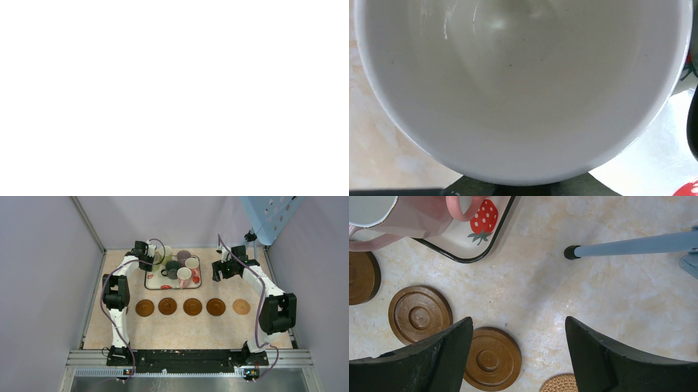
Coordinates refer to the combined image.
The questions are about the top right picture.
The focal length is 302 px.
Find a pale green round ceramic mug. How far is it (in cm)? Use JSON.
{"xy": [521, 57], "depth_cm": 11.5}
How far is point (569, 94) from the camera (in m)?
0.097
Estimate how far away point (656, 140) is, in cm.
19.2
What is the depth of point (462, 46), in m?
0.107
